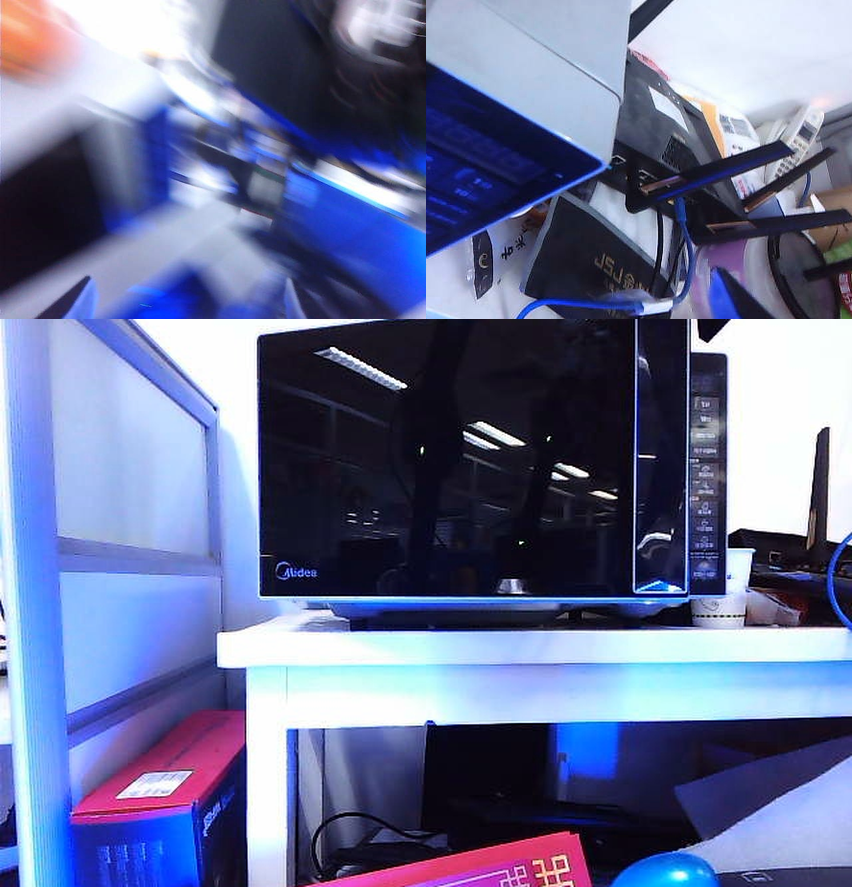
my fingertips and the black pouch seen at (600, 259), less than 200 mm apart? no
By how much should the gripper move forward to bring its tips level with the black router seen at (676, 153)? 328 mm
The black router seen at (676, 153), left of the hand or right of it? right
